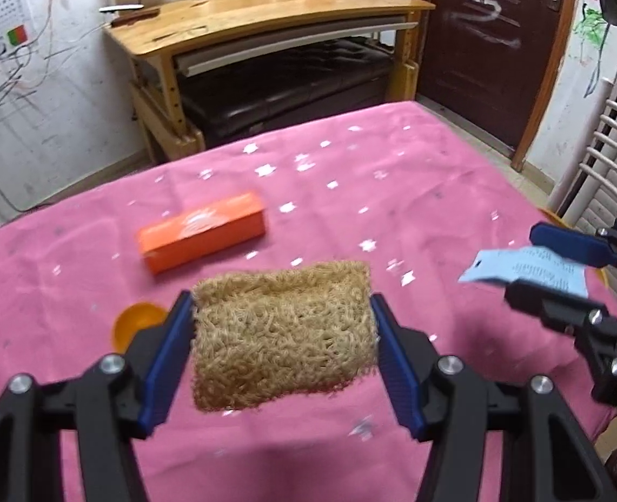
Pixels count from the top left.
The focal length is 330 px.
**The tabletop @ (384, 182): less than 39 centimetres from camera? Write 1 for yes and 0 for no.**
1

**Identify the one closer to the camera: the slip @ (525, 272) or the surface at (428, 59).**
The slip @ (525, 272)

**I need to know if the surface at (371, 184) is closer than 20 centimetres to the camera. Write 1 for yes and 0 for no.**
0

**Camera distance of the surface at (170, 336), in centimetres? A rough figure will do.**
9 centimetres

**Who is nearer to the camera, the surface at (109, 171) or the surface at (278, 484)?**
The surface at (278, 484)

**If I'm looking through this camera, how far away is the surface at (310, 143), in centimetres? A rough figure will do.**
32 centimetres

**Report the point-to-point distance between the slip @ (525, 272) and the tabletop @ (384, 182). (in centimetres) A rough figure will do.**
17 centimetres

